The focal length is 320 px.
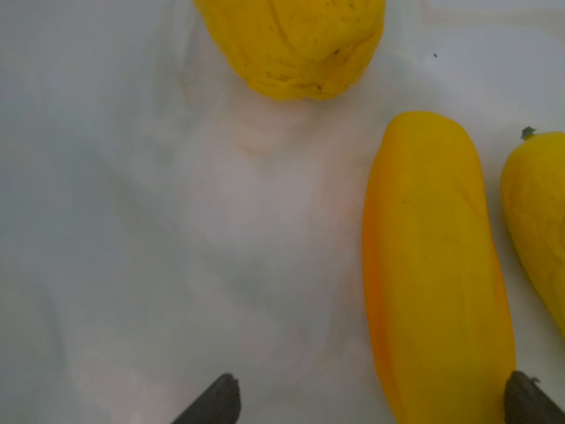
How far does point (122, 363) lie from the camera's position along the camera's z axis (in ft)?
0.462

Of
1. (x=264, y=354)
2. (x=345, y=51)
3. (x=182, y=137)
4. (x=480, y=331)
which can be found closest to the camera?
(x=480, y=331)

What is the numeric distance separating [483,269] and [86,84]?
0.590 ft

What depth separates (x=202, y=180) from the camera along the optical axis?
15.3cm

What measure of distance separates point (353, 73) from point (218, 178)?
2.88 inches

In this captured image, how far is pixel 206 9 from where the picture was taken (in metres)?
0.110

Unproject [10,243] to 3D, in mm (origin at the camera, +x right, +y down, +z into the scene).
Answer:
(-99, 11, 154)

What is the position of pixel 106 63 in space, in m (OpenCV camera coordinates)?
(-0.074, -0.063, 0.168)

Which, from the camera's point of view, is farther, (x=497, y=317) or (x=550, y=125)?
(x=550, y=125)

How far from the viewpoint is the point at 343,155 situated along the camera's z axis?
0.150m

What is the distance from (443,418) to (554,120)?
0.536ft

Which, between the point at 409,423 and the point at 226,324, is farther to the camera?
the point at 226,324

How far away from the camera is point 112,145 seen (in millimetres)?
159

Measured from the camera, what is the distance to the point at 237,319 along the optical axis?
0.459 feet

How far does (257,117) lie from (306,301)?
0.083 metres

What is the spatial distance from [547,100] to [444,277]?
0.461 ft

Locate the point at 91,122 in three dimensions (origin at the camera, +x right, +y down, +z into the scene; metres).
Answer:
(-0.077, -0.036, 0.162)

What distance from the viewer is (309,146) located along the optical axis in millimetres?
152

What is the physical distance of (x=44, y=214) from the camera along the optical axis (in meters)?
0.155

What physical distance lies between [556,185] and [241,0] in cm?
12.9

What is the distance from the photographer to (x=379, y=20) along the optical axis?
107 millimetres

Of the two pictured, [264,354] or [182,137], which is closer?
[264,354]

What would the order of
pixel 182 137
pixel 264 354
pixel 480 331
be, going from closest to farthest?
pixel 480 331 < pixel 264 354 < pixel 182 137
